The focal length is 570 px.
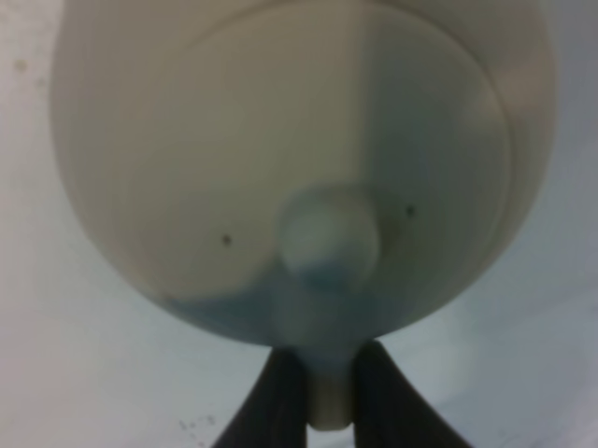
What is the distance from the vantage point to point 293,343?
0.384 ft

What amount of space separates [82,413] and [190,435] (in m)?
0.036

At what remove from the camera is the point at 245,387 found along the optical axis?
19.2cm

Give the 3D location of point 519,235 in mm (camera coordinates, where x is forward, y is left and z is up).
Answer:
(183, -70, -3)

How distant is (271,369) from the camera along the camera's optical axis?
104 millimetres

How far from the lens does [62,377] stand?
0.580ft

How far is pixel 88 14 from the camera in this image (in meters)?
0.125

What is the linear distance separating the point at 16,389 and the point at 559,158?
7.07 inches

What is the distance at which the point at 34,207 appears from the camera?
0.151m

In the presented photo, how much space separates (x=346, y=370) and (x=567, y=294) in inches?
4.92

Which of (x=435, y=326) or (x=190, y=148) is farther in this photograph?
(x=435, y=326)

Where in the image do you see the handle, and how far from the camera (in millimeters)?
[322,411], 110 millimeters

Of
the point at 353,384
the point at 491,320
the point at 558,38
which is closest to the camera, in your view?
the point at 353,384

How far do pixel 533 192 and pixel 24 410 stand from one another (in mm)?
170

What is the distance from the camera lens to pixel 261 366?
0.622 ft

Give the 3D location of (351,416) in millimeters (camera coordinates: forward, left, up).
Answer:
(110, -10, -37)

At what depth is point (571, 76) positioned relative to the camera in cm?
16.2
